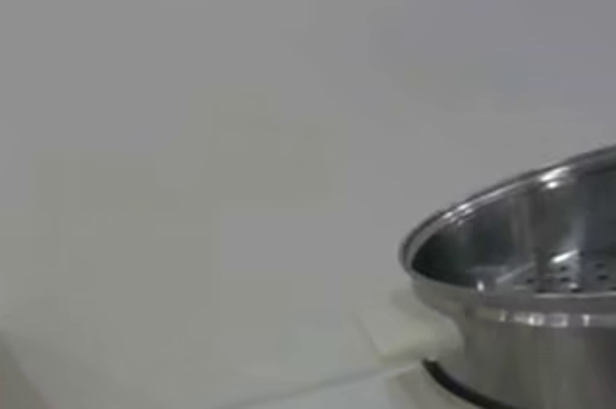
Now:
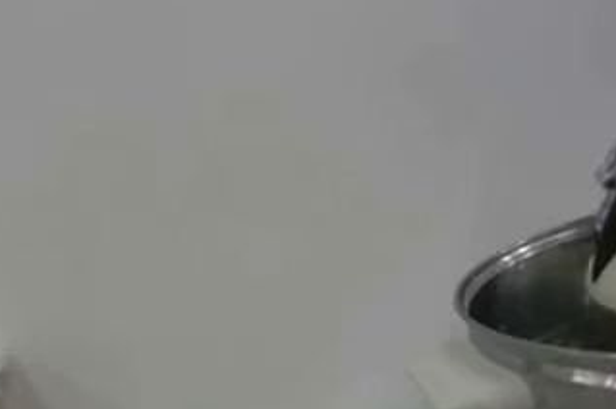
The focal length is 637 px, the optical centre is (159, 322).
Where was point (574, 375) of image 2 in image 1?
[501, 315]
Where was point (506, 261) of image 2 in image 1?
[448, 217]
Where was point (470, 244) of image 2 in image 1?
[428, 202]
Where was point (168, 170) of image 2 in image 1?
[137, 139]
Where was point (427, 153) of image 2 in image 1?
[385, 115]
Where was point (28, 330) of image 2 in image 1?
[7, 301]
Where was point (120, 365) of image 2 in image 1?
[98, 331]
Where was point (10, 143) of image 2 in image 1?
out of view
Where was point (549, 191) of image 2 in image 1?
[502, 149]
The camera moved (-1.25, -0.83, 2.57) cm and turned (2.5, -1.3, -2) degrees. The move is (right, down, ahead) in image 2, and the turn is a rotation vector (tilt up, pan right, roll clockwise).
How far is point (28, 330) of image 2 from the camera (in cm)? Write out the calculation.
Same point in image 1: (7, 301)
Lens distortion: small
With the camera's turn undone = (7, 301) rotated by (-2.5, 1.3, 2) degrees = (23, 324)
Shift in y = 324 − 330 = -6 px, too small to triangulate
Depth by eye ≈ 76.6 cm
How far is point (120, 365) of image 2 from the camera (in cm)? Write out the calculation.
Same point in image 1: (98, 331)
Lens distortion: small
With the camera's turn undone = (98, 331) rotated by (-2.5, 1.3, 2) degrees = (112, 357)
Shift in x = 112 − 120 = -8 px, too small to triangulate
Depth by eye ≈ 75.6 cm
